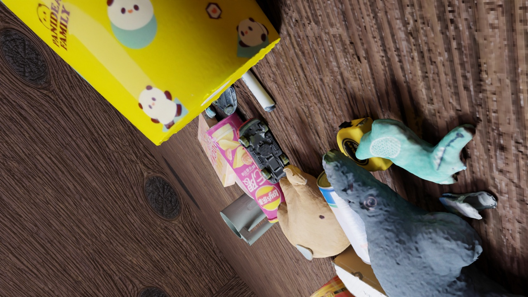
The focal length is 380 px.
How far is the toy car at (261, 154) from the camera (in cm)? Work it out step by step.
Endpoints: (245, 122), (283, 177)
Real size ~ 11.3 cm
Apparent size = sqrt((283 - 245)**2 + (177 - 122)**2) = 67 px
Depth = focal length * real size / apparent size = 380 * 11.3 / 67 = 64.1 cm
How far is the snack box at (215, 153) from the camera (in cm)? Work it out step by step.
Endpoints: (202, 112), (226, 186)
Real size ~ 16.6 cm
Apparent size = sqrt((226 - 202)**2 + (186 - 112)**2) = 78 px
Depth = focal length * real size / apparent size = 380 * 16.6 / 78 = 80.9 cm
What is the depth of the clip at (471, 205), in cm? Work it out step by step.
Endpoints: (443, 205), (497, 202)
Real size ~ 4.9 cm
Apparent size = sqrt((497 - 443)**2 + (205 - 202)**2) = 54 px
Depth = focal length * real size / apparent size = 380 * 4.9 / 54 = 34.5 cm
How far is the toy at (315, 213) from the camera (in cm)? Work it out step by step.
Endpoints: (285, 167), (331, 256)
Real size ~ 15.3 cm
Apparent size = sqrt((331 - 285)**2 + (256 - 167)**2) = 100 px
Depth = focal length * real size / apparent size = 380 * 15.3 / 100 = 58.1 cm
